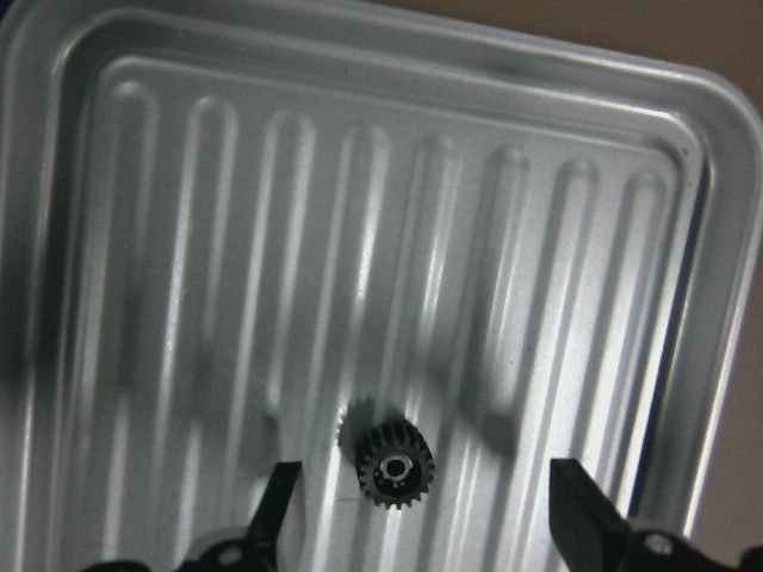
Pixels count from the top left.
Give the distance from the end effector fingertips to the small dark toothed bearing gear. In cm, please. Answer: Roughly 1.6 cm.
